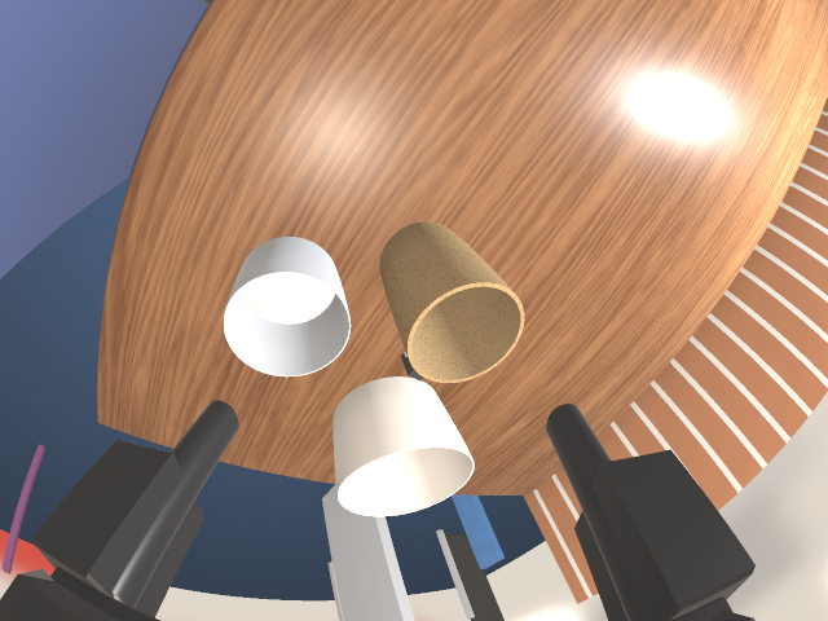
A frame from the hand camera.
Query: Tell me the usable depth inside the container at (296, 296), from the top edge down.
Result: 6 centimetres
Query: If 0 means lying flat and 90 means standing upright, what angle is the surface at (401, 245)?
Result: 87 deg
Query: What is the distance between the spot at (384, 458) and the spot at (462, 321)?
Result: 23 centimetres
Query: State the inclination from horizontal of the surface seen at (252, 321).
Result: 86 deg
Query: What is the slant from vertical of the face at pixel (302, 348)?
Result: 3 deg
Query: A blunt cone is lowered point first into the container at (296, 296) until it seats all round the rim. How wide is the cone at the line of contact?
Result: 8 centimetres
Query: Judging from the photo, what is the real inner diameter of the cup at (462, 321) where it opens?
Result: 7 centimetres
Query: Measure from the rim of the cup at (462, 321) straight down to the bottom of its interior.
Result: 10 centimetres
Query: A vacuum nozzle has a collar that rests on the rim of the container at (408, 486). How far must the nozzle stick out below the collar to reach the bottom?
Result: 9 centimetres
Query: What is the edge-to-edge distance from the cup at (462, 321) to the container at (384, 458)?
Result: 8 centimetres
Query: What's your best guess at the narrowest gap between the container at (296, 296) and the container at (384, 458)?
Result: 9 centimetres
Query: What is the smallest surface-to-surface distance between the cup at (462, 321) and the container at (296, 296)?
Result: 3 centimetres
